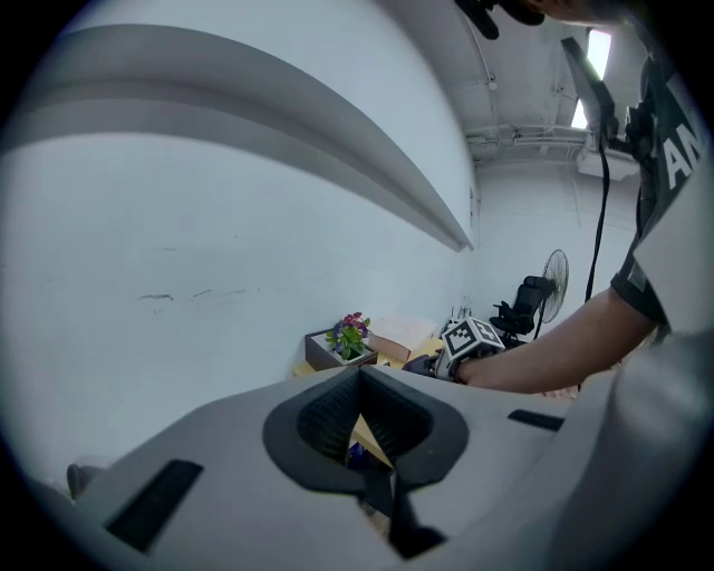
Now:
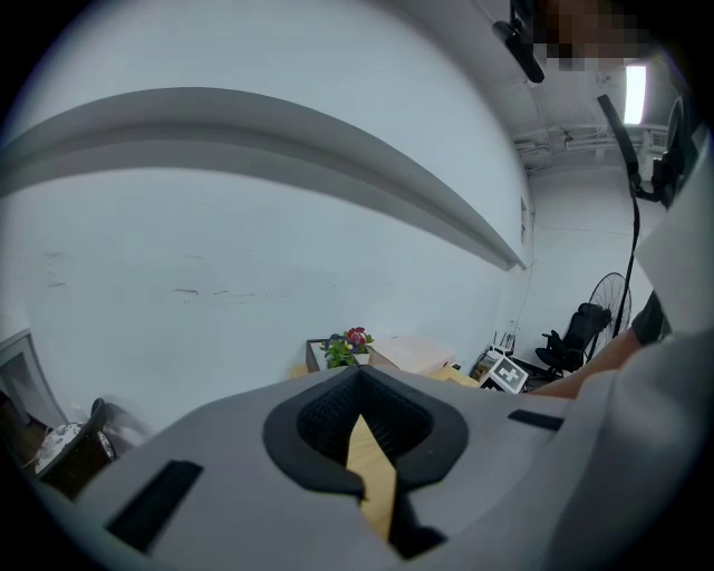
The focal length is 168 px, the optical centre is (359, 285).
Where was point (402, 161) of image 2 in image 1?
[390, 149]
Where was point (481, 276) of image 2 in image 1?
[439, 257]
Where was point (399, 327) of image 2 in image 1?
[383, 309]
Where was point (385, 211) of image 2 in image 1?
[368, 196]
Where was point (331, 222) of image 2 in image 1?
[322, 205]
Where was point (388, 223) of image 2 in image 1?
[371, 208]
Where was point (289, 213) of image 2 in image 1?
[280, 193]
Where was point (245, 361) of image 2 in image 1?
[241, 373]
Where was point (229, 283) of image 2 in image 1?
[212, 280]
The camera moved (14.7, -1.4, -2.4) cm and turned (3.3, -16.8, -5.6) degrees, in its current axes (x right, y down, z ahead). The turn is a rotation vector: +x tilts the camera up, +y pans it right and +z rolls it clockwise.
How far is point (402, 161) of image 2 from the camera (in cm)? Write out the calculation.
Match in image 1: (390, 149)
Lens distortion: too large to triangulate
Depth ≈ 47.7 cm
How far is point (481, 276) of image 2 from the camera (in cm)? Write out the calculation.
Match in image 1: (439, 257)
Lens distortion: too large to triangulate
Depth ≈ 120.3 cm
